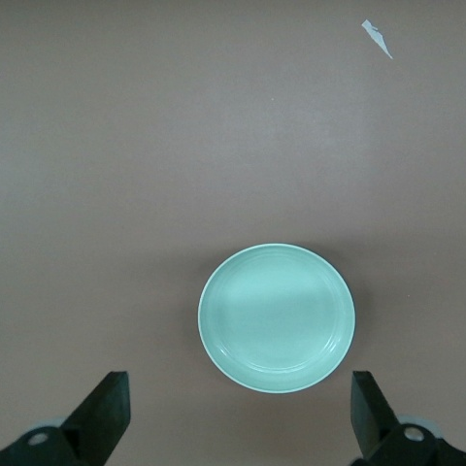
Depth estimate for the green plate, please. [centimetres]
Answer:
49.4
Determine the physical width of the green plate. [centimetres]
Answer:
19.5
